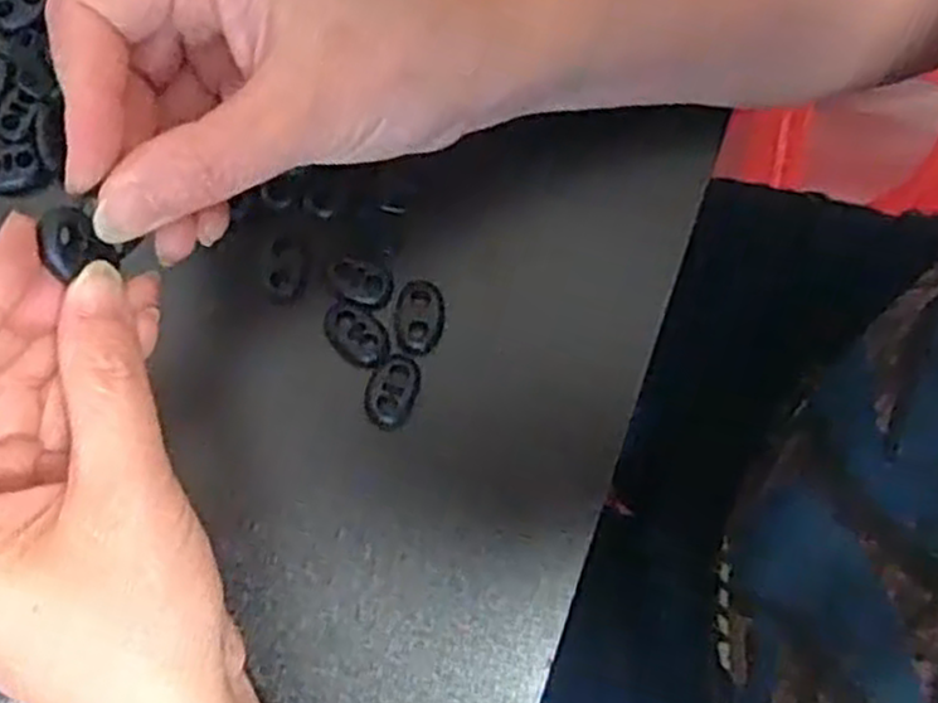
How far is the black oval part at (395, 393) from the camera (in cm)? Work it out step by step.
Edge pixels: (392, 356), (392, 431)
Real size ~ 2.3 cm
Size in pixels = 431 - 356 = 75 px
Focal length ~ 940 px
Depth = focal length * real size / size in pixels = 940 * 2.3 / 75 = 28.8 cm
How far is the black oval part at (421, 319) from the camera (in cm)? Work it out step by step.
Edge pixels: (418, 279), (419, 358)
Real size ~ 2.5 cm
Size in pixels = sqrt((419 - 418)**2 + (358 - 279)**2) = 79 px
Depth = focal length * real size / size in pixels = 940 * 2.5 / 79 = 29.7 cm
